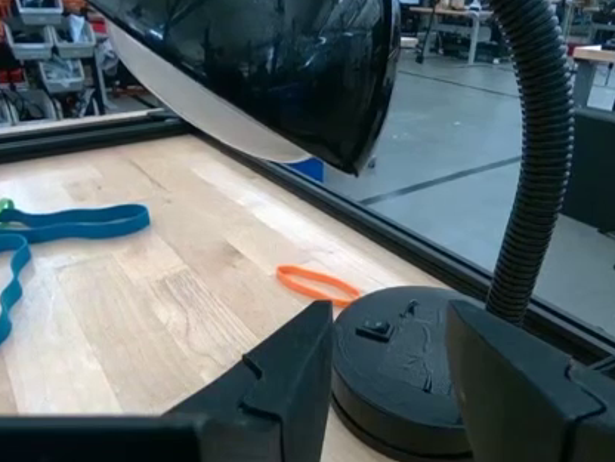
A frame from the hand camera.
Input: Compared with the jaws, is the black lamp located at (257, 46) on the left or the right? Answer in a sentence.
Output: Aligning the TCP with the black lamp located at (257, 46) requires a shift to the left.
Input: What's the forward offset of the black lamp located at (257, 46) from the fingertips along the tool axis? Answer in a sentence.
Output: In the gripper's forward direction, the gap from the tips to the black lamp located at (257, 46) measures 7.0 cm.
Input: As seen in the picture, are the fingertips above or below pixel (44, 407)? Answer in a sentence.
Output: The fingertips appear above pixel (44, 407) in the picture.
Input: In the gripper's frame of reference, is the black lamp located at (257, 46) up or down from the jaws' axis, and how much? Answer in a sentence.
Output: On the wrist cam picture, the black lamp located at (257, 46) is away from where the fingers aim, vertically, by 5.9 cm up.
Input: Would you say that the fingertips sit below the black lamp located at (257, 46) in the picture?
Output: Yes.
